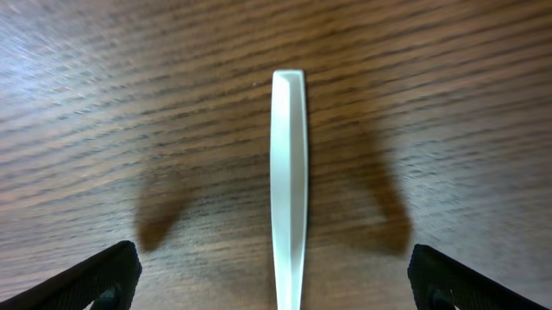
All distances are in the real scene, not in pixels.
Give an estimate of the distance between the point at <348, 101> and the point at <427, 134>. Round it.
1 in

How far apart are the point at <467, 110> and the point at <109, 293> in real space, point to point?
A: 8 in
B: 5 in
B: 5 in

Find the distance between the point at <458, 277> and the camera.
A: 6 in
B: 3 in
B: 3 in

What's the depth to the point at <348, 101>?
A: 3 in
B: 1 in
C: 2 in
A: 3 in

